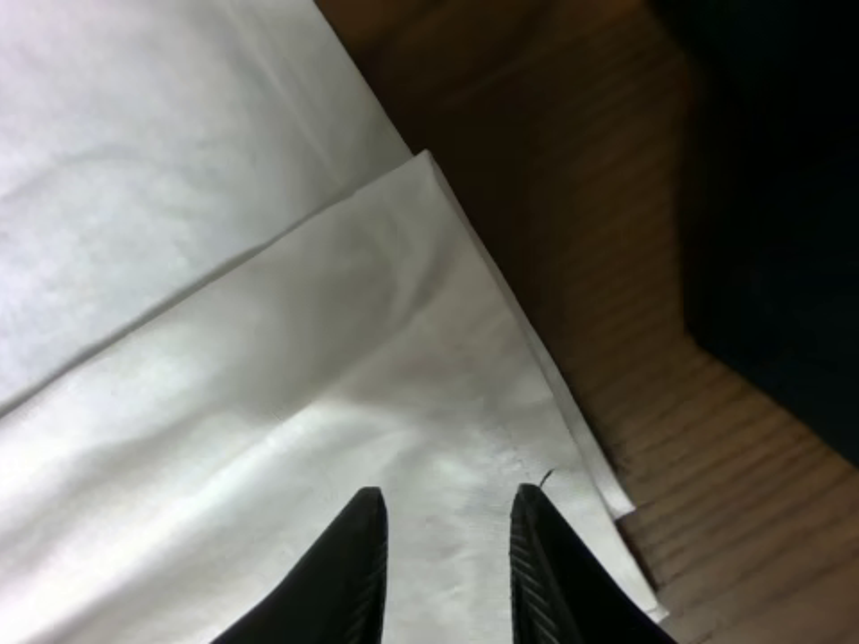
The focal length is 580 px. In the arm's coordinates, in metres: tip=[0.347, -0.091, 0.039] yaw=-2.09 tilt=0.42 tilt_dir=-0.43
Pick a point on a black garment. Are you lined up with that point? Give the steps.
Black garment: at (854, 260)
Spot straight below the gripper: (456, 458)
Gap right in the picture ≈ 0.076 m
Gap up in the picture ≈ 0.047 m
Picture right, in the arm's axes = (cos(yaw), sin(yaw)) = (cos(-2.09), sin(-2.09)) = (-0.496, -0.868)
Picture up, in the arm's axes = (-sin(yaw), cos(yaw)) = (0.868, -0.496)
Move = gap right * picture right + gap up * picture up = 0.076 * (-0.496, -0.868) + 0.047 * (0.868, -0.496) = (0.003, -0.089) m
Target = tip + move = (0.347, -0.091) + (0.003, -0.089) = (0.350, -0.180) m
Distance to move = sqrt(0.003^2 + (-0.089)^2) = 0.089 m
Lined up (within 0.02 m)? 0.089 >= 0.02, so no
